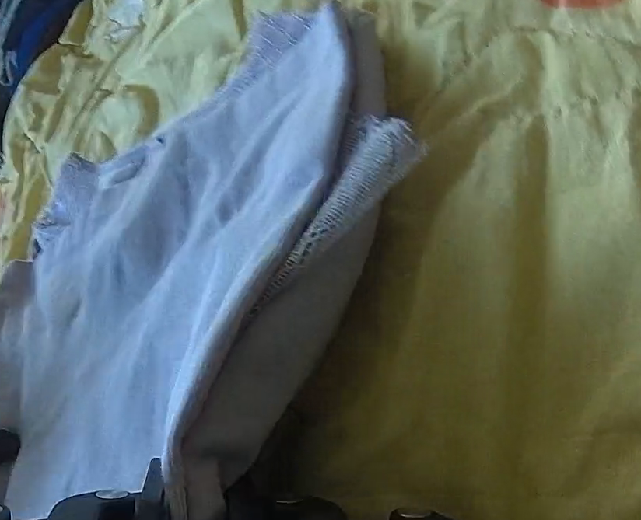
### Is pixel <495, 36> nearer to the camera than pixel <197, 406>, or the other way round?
pixel <197, 406>

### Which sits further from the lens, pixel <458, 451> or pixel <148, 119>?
pixel <148, 119>

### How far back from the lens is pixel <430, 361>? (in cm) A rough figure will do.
approx. 13 cm

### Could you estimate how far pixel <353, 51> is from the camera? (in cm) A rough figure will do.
approx. 16 cm

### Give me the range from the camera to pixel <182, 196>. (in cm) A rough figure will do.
approx. 21 cm

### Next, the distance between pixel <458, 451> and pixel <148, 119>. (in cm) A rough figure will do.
approx. 25 cm

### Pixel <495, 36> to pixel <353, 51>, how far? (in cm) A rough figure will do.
approx. 4 cm

